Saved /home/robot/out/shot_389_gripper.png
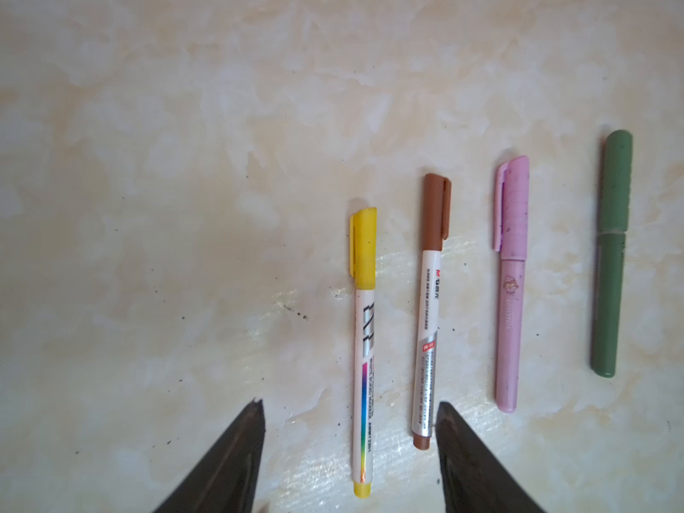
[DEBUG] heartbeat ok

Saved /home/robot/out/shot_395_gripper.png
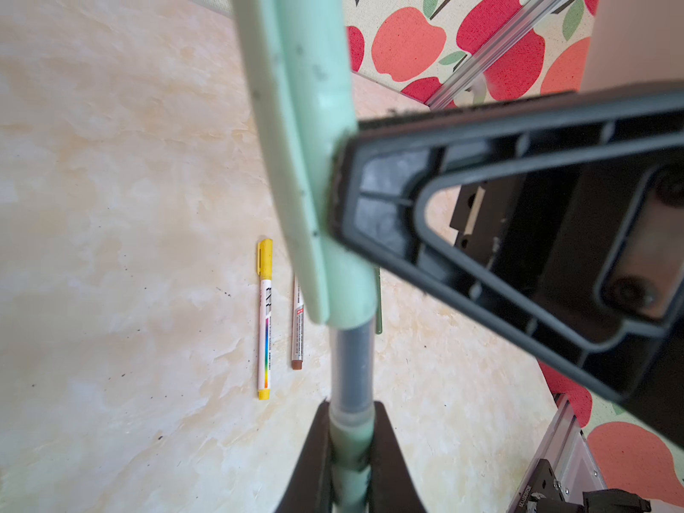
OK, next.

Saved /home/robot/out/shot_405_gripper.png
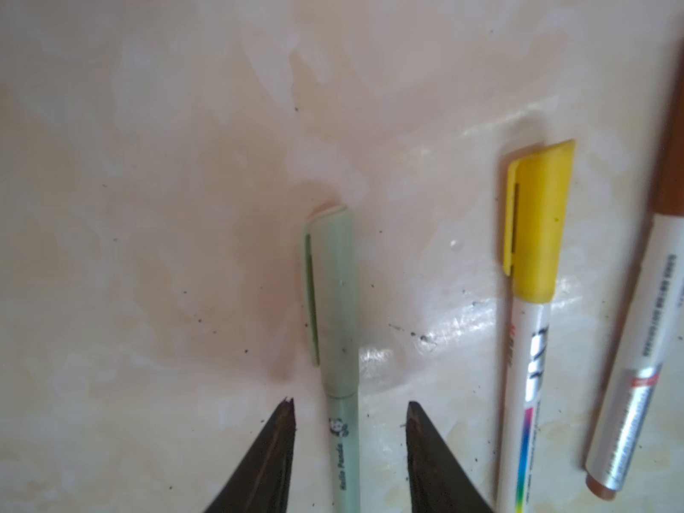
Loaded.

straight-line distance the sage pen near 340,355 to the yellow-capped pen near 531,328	6.0 cm.
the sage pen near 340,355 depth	9.1 cm.
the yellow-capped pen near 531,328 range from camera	8.8 cm.
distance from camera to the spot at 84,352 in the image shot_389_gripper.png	15.1 cm.
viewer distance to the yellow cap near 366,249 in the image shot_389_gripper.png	15.6 cm.
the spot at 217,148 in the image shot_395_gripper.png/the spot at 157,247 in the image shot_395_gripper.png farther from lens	The spot at 217,148 in the image shot_395_gripper.png.
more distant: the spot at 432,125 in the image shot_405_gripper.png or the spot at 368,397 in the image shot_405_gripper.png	The spot at 368,397 in the image shot_405_gripper.png.
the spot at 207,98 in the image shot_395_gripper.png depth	32.8 cm.
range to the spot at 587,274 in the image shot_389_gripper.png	17.6 cm.
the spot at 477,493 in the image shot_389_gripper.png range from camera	6.6 cm.
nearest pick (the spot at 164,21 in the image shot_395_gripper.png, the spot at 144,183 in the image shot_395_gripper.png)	The spot at 144,183 in the image shot_395_gripper.png.
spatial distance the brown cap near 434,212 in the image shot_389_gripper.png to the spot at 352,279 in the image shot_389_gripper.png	5.8 cm.
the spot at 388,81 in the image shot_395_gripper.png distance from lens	66.0 cm.
